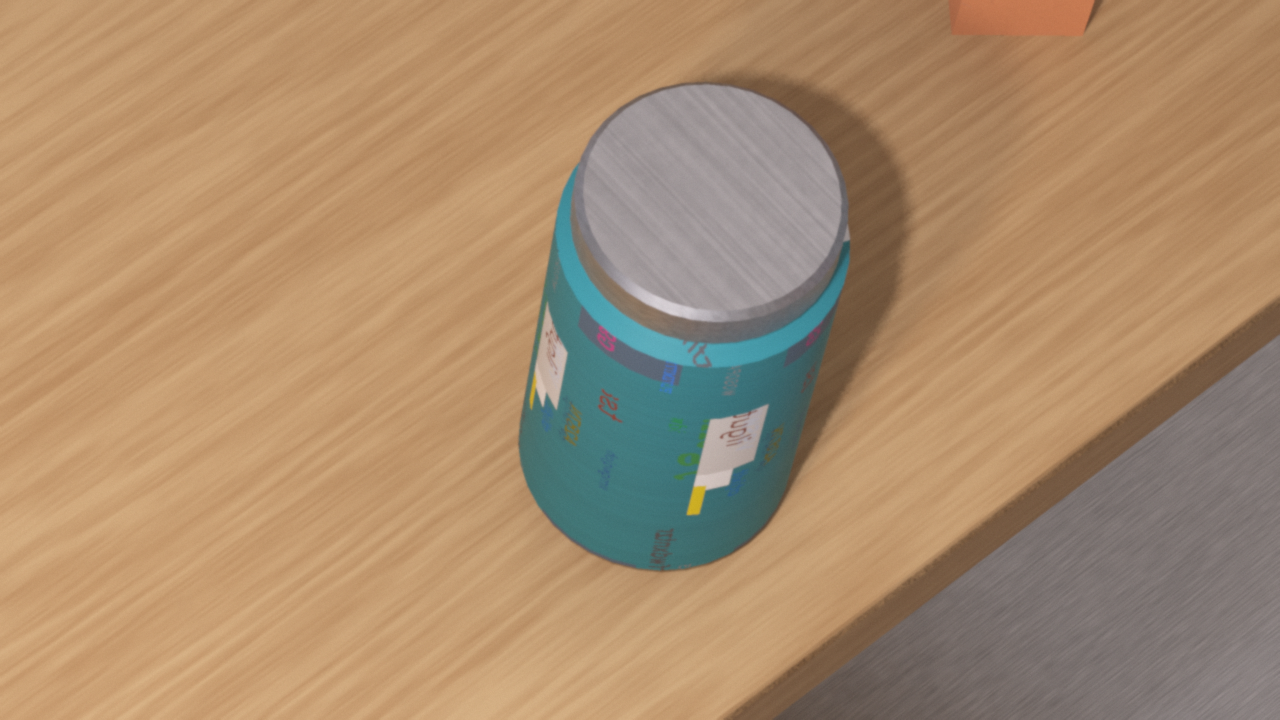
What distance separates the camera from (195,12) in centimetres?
141.1

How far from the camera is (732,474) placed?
1.295 meters

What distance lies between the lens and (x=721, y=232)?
1.233 m

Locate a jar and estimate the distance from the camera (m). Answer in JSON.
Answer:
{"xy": [683, 324], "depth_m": 1.226}

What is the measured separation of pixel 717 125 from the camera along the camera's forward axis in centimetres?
124.7

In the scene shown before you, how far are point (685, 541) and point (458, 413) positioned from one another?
0.255ft

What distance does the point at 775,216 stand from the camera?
1.236 metres

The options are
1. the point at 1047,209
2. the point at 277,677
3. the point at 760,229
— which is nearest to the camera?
the point at 760,229

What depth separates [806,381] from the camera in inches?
50.29

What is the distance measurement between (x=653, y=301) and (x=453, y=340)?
0.157 m

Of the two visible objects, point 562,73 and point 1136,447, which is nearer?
point 562,73

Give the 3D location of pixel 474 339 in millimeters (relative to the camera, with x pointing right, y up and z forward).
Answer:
(-44, 6, 1372)

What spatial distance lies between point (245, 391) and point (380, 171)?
78 millimetres

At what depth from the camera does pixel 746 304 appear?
122.4 centimetres

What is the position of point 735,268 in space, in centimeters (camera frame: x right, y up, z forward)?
(2.3, 2.2, 122.9)

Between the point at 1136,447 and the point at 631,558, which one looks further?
the point at 1136,447

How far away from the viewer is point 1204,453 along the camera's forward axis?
226.7cm

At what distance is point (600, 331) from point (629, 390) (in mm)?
21
